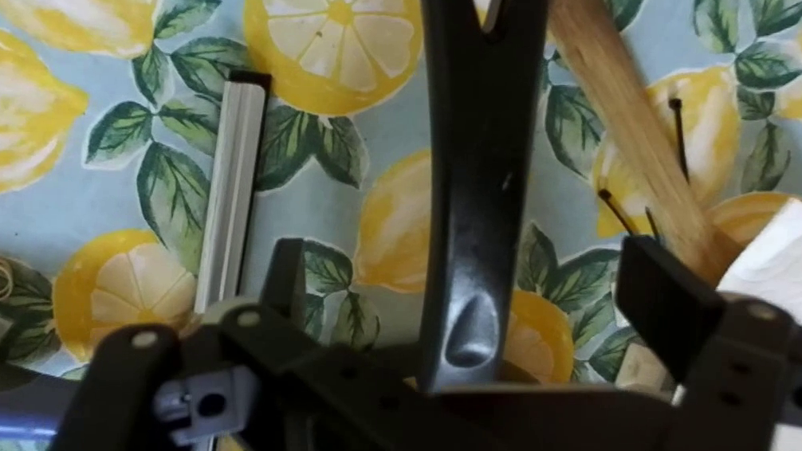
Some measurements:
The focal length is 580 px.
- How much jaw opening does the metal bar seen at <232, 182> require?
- 1.8 cm
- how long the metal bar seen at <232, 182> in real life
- 10.1 cm
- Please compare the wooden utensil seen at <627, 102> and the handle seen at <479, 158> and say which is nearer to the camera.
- the handle
